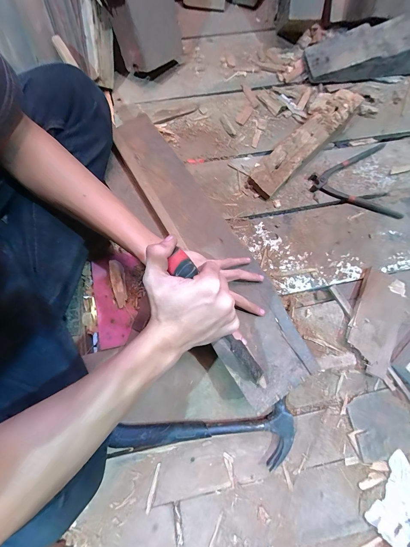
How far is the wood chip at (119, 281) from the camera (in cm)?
47.6
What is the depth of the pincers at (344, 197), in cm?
55.6
